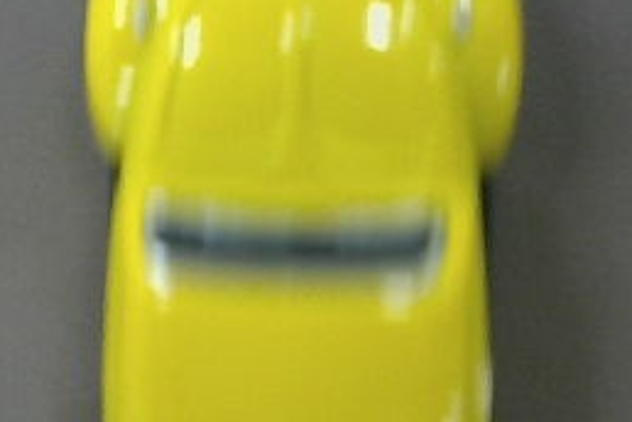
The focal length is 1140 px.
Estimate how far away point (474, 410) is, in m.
0.117
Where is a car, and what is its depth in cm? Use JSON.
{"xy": [295, 307], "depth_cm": 11.5}
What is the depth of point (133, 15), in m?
0.126
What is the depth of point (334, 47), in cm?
11.7
